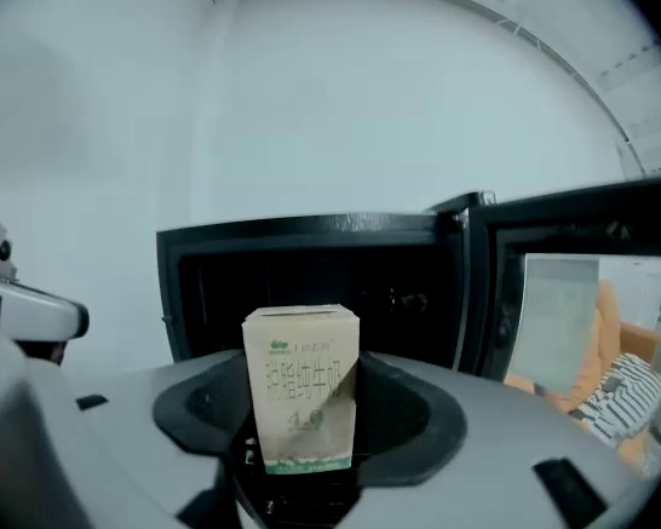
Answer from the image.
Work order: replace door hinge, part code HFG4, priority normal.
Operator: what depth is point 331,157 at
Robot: The depth is 501 mm.
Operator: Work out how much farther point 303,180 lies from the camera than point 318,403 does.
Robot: 425 mm farther.
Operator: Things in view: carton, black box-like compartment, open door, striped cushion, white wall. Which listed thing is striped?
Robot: Cushion
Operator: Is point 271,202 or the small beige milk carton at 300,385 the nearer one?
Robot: The small beige milk carton at 300,385 is nearer the lens.
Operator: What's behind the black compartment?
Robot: A plain white wall
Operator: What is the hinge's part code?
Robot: HFG4
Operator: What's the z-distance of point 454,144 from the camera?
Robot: It's about 507 mm away.
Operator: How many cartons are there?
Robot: There is one carton.
